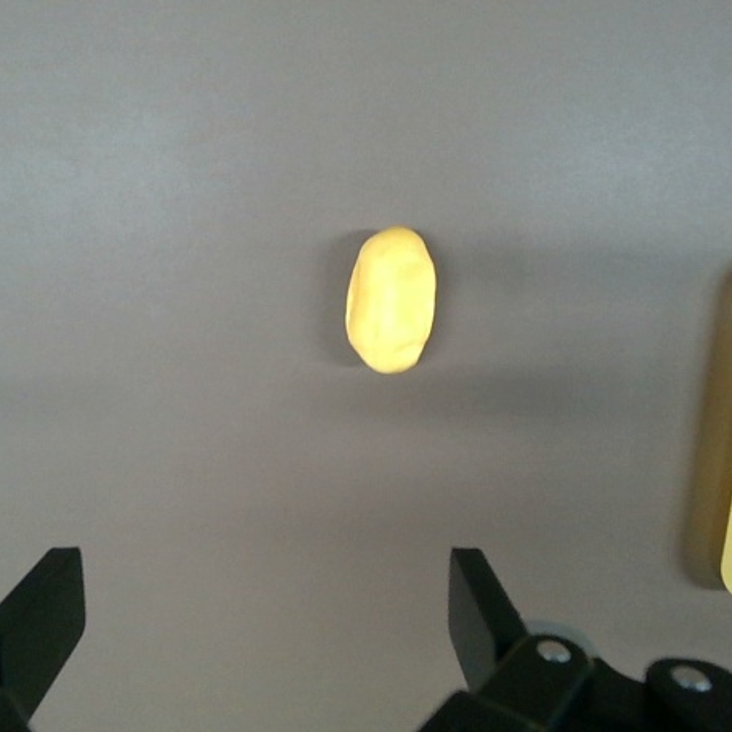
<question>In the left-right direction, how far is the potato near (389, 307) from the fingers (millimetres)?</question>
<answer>right by 60 millimetres</answer>
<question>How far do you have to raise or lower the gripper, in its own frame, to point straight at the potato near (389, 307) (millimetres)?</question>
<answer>up by 71 millimetres</answer>
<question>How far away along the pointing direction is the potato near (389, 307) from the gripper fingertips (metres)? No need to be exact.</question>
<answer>0.22 metres</answer>
